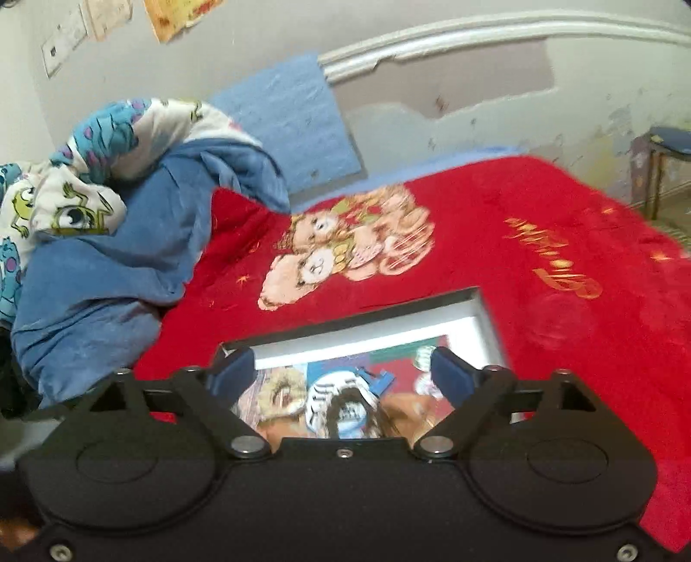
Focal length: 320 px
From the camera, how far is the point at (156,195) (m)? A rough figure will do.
0.63 m

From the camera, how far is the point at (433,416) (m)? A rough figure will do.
0.25 m

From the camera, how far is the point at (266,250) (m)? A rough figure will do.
0.63 m

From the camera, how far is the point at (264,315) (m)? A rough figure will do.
0.47 m

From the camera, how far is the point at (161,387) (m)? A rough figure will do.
0.08 m

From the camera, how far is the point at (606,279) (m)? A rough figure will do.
0.28 m

